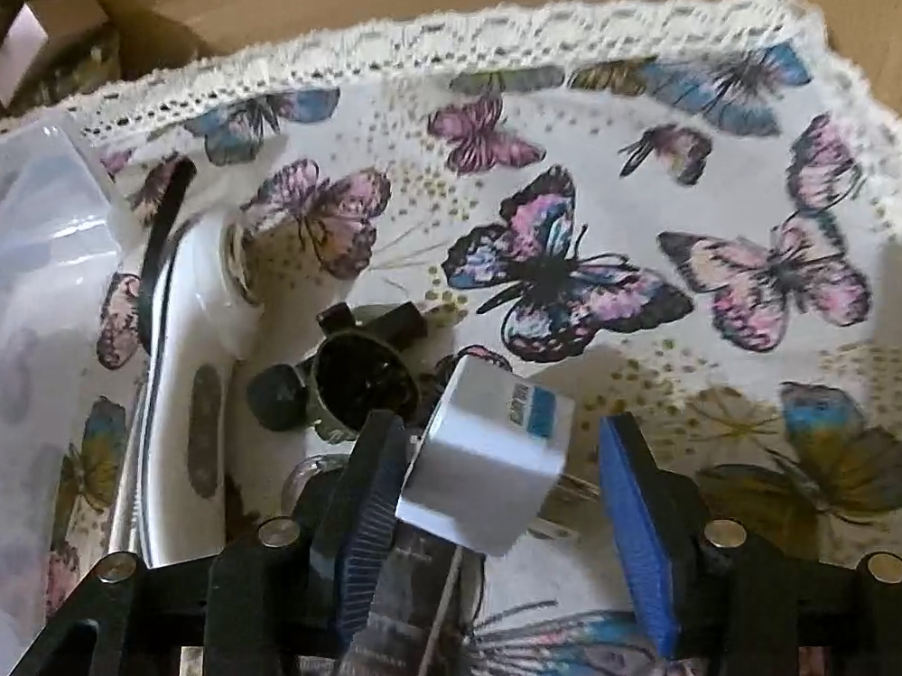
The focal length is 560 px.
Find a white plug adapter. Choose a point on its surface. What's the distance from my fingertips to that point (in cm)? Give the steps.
Where the fingertips would meet: pixel (501, 447), depth ≈ 12.9 cm
White plug adapter: pixel (490, 462), depth ≈ 10.9 cm
Ahead = object depth − fingertip depth = 10.9 − 12.9 = -2.0 cm
Right of the fingertips ≈ -0.2 cm
Down from the fingertips ≈ -0.2 cm
Total distance = √(ahead² + right² + down²) = √((-2.0)² + (-0.2)² + (-0.2)²) = 2.0 cm
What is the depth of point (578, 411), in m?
0.15
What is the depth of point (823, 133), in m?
0.20
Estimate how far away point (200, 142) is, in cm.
25.0
